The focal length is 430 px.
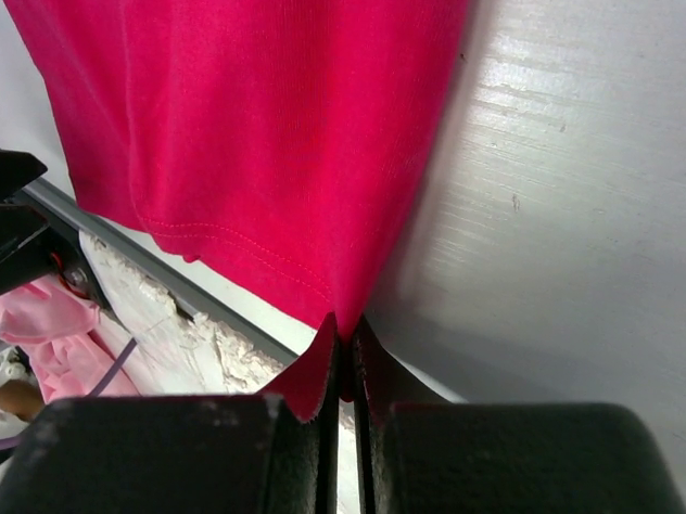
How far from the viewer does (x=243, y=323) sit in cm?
21.8

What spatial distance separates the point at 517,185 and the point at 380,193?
3.3 centimetres

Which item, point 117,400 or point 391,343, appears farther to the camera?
point 391,343

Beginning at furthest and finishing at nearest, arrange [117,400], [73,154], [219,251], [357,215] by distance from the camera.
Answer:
1. [73,154]
2. [219,251]
3. [357,215]
4. [117,400]

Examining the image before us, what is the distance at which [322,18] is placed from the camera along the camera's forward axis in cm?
9.7

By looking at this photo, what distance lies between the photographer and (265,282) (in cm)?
16.8

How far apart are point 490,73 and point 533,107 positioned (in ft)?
0.04

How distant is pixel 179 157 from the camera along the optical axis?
15.2 cm

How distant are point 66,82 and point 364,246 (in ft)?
0.58

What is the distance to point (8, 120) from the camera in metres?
0.33

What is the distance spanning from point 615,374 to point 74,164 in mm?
259

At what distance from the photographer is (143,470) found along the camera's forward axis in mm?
31

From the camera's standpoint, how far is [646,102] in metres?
0.07

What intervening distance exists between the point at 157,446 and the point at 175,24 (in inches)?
5.09

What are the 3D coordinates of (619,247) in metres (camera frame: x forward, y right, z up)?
(0.080, 0.053, 0.002)

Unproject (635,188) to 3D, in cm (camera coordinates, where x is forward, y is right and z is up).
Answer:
(7.3, 5.1, 1.2)

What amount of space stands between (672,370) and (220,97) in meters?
0.13

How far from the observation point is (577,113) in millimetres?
74

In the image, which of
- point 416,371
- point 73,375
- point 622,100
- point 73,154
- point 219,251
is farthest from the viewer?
point 73,375

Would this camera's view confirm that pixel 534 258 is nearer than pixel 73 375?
Yes

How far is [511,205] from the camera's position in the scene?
0.297ft

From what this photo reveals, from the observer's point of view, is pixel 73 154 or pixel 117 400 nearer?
pixel 117 400

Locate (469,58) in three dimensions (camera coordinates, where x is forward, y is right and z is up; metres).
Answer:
(0.082, 0.024, 0.039)
